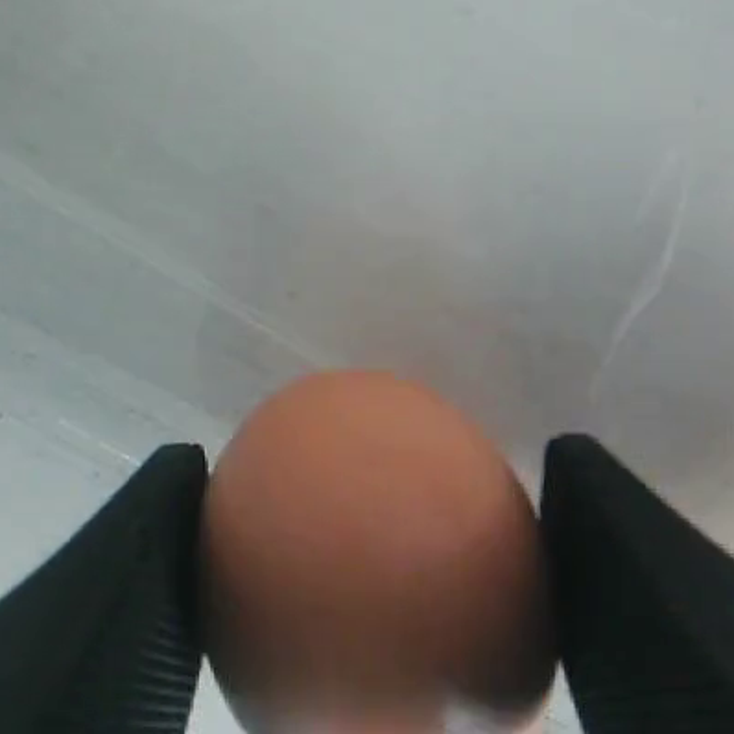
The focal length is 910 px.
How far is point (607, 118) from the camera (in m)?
0.111
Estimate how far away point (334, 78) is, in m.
0.110
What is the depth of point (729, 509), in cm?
14.4
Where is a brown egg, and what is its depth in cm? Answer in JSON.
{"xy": [375, 594], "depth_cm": 9.2}
